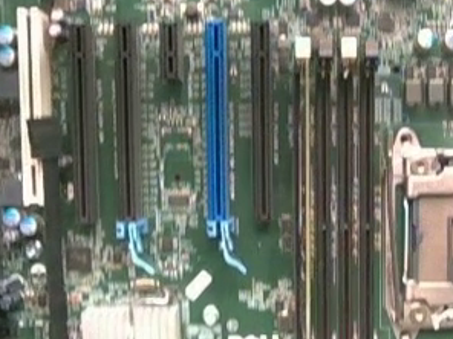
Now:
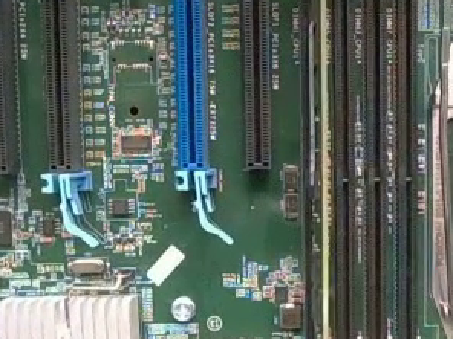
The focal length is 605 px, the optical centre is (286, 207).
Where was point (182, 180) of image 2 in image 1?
[212, 229]
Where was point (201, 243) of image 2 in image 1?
[223, 270]
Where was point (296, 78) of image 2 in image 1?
[290, 156]
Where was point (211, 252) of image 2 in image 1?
[231, 276]
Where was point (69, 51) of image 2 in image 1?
[134, 137]
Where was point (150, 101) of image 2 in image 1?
[189, 171]
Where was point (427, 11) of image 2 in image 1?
[382, 109]
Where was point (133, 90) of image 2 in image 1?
[177, 164]
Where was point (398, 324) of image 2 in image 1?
[361, 327]
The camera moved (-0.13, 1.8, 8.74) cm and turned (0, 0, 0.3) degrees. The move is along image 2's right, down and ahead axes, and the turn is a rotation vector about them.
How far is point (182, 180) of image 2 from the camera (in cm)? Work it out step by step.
Same point in image 1: (212, 229)
Lens distortion: small
With the camera's turn undone = (212, 229) rotated by (0, 0, -0.3) degrees = (212, 229)
Parallax in y = 229 - 180 = 49 px
Pixels from centre = 229 - 207 = 22 px
Depth = (focal length * move down - pixels from centre * move ahead) / parallax = (605 * 1.8 - 22 * 8.74) / 49 = (1089 - 192.28) / 49 = 896.72 / 49 = 18.3 cm
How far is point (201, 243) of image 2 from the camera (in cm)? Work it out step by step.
Same point in image 1: (223, 270)
Lens distortion: small
With the camera's turn undone = (223, 270) rotated by (0, 0, -0.3) degrees = (223, 270)
Parallax in y = 270 - 243 = 27 px
Pixels from centre = 270 - 207 = 63 px
Depth = (focal length * move down - pixels from centre * move ahead) / parallax = (605 * 1.8 - 63 * 8.74) / 27 = (1089 - 550.62) / 27 = 538.38 / 27 = 19.9 cm
